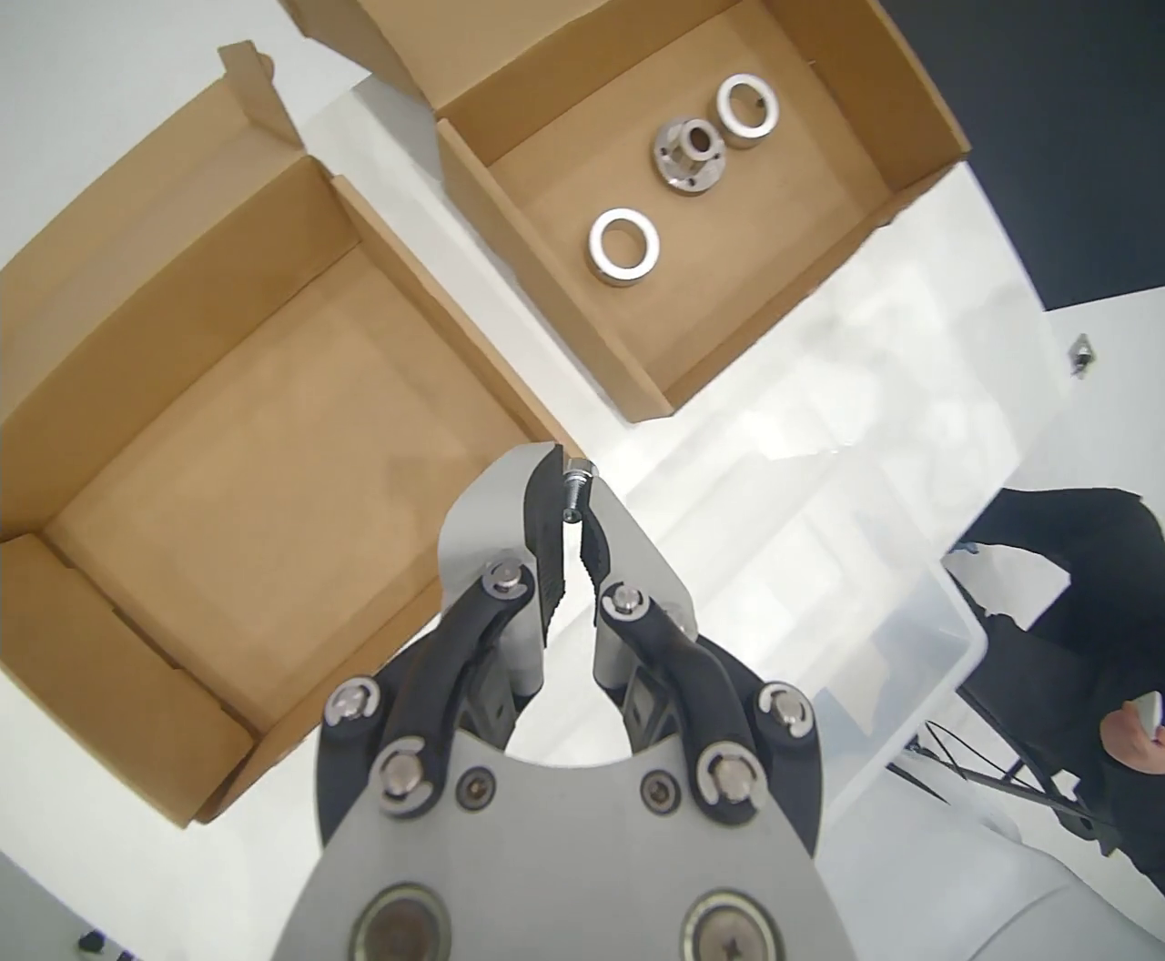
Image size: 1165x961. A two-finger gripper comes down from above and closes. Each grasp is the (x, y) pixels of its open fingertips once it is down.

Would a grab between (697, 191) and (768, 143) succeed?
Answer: No

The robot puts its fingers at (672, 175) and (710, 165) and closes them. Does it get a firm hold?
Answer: No

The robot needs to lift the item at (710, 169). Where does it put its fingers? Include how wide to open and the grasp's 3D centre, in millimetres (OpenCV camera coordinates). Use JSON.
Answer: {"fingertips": [[649, 186], [719, 129]], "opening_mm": 77, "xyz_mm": [89, -246, 316]}

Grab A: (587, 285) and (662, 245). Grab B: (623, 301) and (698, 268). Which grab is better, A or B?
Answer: A

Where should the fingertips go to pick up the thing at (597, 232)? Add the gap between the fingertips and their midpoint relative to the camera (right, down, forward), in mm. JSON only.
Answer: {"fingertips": [[579, 221], [658, 283]], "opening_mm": 72, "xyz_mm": [38, -170, 314]}

